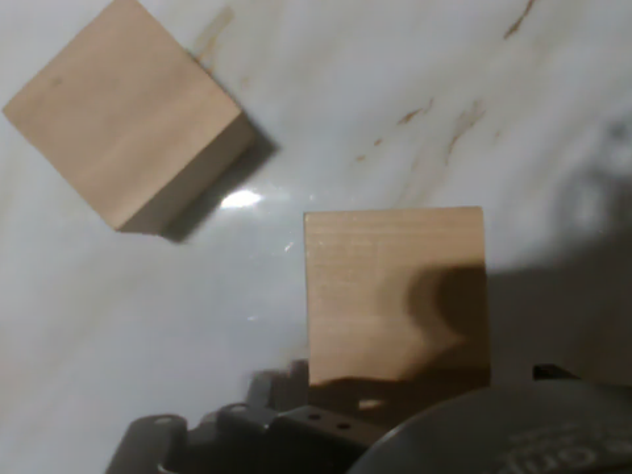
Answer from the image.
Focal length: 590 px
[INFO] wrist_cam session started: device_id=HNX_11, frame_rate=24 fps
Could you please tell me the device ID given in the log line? The device ID is HNX_11.
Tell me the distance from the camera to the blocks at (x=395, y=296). Roughly 0.195 metres.
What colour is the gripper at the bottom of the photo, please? The gripper is black or dark grey.
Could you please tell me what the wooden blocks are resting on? The wooden blocks are resting on a smooth surface with a marble pattern.
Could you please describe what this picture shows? Two plain wooden blocks rest on a pale, marble-patterned surface, with dark gripper parts and their shadow visible near the bottom.
